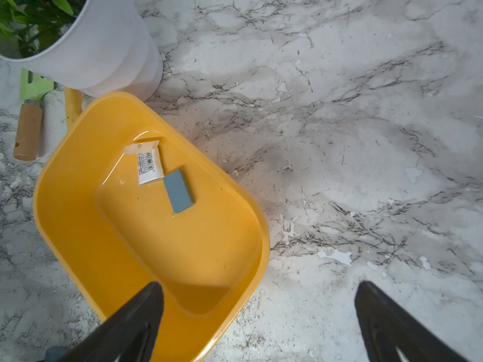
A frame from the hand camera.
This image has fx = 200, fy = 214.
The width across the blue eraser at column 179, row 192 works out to 2.7 cm.
